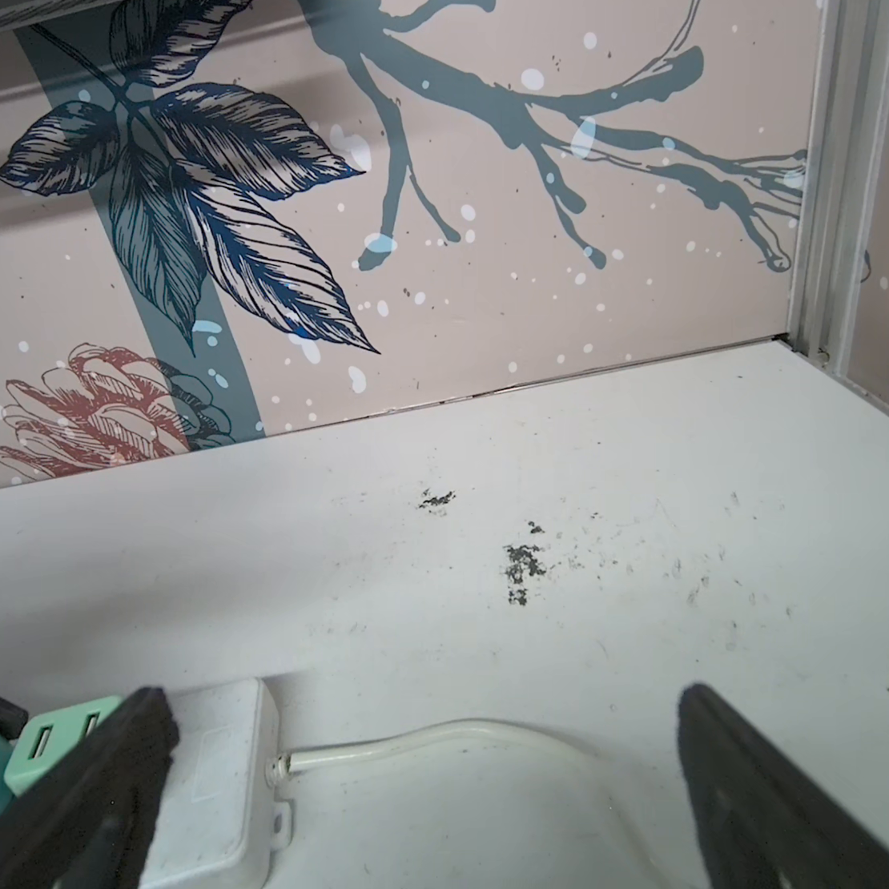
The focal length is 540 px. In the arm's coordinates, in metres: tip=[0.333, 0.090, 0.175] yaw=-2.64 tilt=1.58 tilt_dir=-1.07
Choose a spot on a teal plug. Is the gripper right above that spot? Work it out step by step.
Teal plug: at (54, 729)
Spot straight below the gripper: below the picture
Error right in the picture ≈ -0.162 m
Error up in the picture ≈ 0.077 m
Picture right, in the arm's axes = (cos(yaw), sin(yaw)) = (cos(-2.64), sin(-2.64)) = (-0.877, -0.481)
Picture up, in the arm's axes = (-sin(yaw), cos(yaw)) = (0.481, -0.877)
Move = error right · picture right + error up · picture up = -0.162 · (-0.877, -0.481) + 0.077 · (0.481, -0.877) = (0.179, 0.010) m
Goal = tip + move = (0.333, 0.090) + (0.179, 0.010) = (0.512, 0.100) m
Distance to move = √(0.179² + 0.010²) = 0.179 m
Lined up (within 0.02 m)? 0.179 ≥ 0.02, so no
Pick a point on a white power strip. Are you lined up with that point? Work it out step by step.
White power strip: at (225, 822)
Spot straight below the gripper: below the picture
Error right in the picture ≈ -0.104 m
Error up in the picture ≈ 0.064 m
Picture right, in the arm's axes = (cos(yaw), sin(yaw)) = (cos(-2.64), sin(-2.64)) = (-0.877, -0.481)
Picture up, in the arm's axes = (-sin(yaw), cos(yaw)) = (0.481, -0.877)
Move = error right · picture right + error up · picture up = -0.104 · (-0.877, -0.481) + 0.064 · (0.481, -0.877) = (0.122, -0.006) m
Goal = tip + move = (0.333, 0.090) + (0.122, -0.006) = (0.455, 0.084) m
Distance to move = √(0.122² + (-0.006)²) = 0.122 m
Lined up (within 0.02 m)? 0.122 ≥ 0.02, so no
